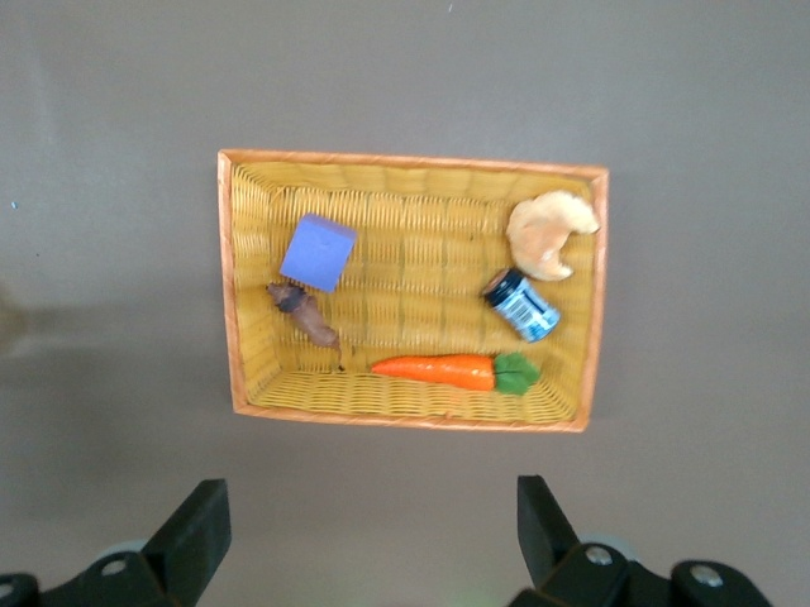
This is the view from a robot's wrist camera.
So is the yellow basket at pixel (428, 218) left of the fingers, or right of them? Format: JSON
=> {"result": "right"}
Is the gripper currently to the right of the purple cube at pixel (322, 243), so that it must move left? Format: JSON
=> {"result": true}
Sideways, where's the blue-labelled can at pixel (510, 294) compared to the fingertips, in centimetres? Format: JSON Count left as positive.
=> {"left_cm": -12.4}
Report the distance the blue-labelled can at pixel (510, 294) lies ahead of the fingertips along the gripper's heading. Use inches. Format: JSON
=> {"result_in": 14.3}
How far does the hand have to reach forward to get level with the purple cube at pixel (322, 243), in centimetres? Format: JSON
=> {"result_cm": 34.8}
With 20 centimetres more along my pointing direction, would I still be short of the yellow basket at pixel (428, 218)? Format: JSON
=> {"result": true}
